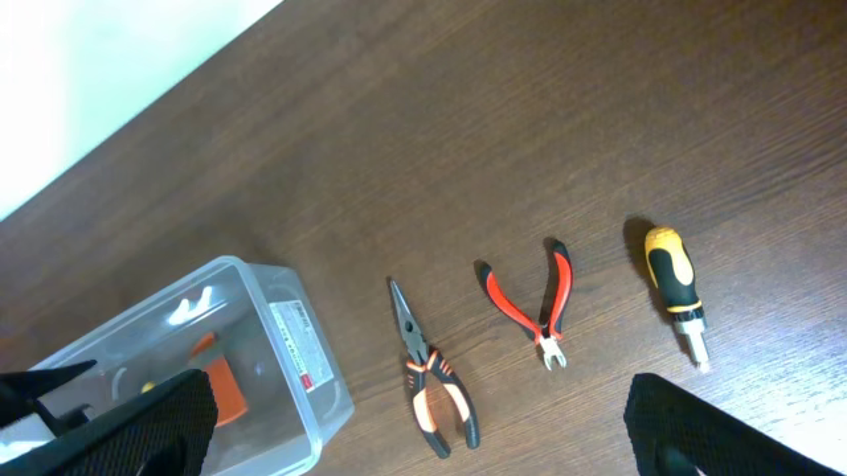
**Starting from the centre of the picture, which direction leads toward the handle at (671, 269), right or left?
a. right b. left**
a

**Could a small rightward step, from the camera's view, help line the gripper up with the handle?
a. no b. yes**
b

